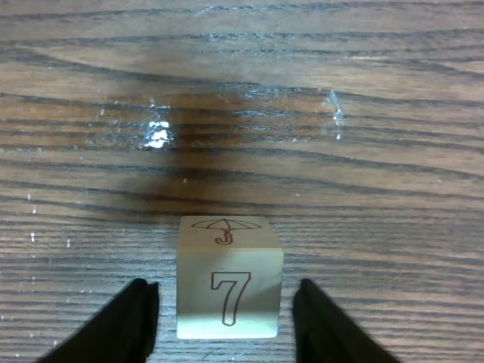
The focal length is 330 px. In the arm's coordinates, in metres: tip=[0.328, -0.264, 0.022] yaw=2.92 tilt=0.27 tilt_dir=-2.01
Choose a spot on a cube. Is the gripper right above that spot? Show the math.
Cube: pixel (230, 250)
Going straight down, the gripper lands at: (211, 298)
Gap right in the picture ~ 0.005 m
Gap up in the picture ~ 0.015 m
Picture right, in the arm's axes = (cos(yaw), sin(yaw)) = (cos(2.92), sin(2.92)) = (-0.976, 0.220)
Picture up, in the arm's axes = (-sin(yaw), cos(yaw)) = (-0.220, -0.976)
Move = gap right * picture right + gap up * picture up = 0.005 * (-0.976, 0.220) + 0.015 * (-0.220, -0.976) = (-0.008, -0.014) m
New position = tip + move = (0.328, -0.264) + (-0.008, -0.014) = (0.320, -0.278) m
Length of the move = sqrt((-0.008)**2 + (-0.014)**2) = 0.016 m
Lined up (within 0.02 m)? 0.016 < 0.02, so yes
